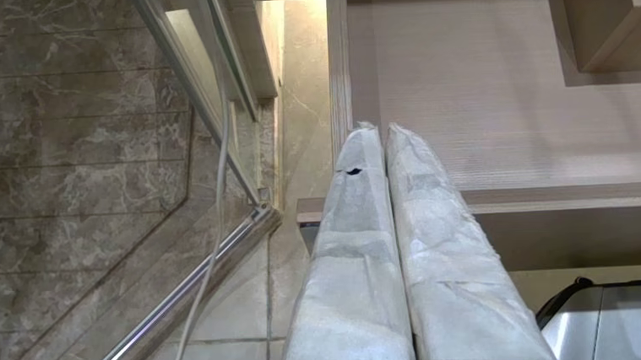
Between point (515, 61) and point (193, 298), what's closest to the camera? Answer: point (515, 61)
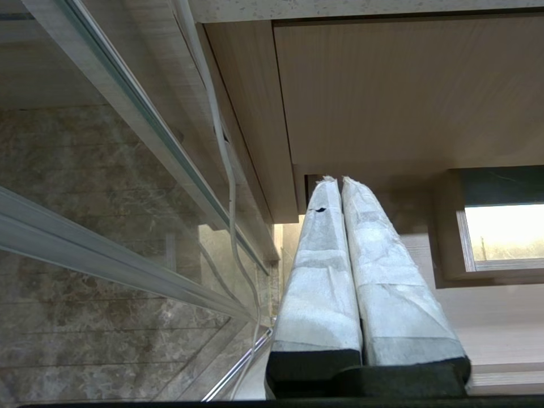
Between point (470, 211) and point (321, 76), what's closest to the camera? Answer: point (321, 76)
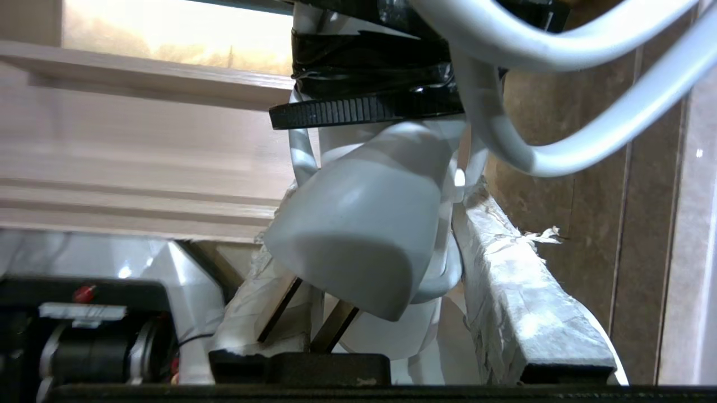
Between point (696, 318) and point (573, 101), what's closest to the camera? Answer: point (696, 318)
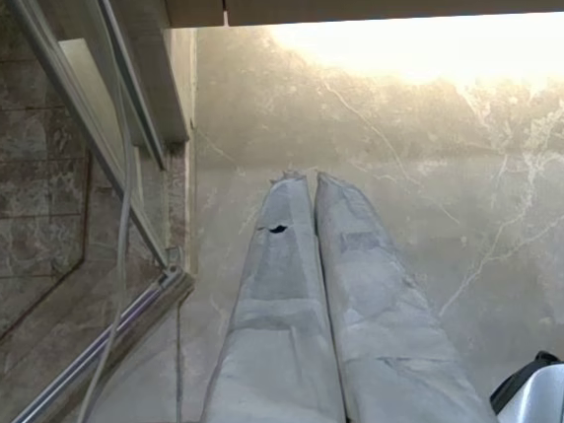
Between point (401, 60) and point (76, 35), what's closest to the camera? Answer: point (76, 35)
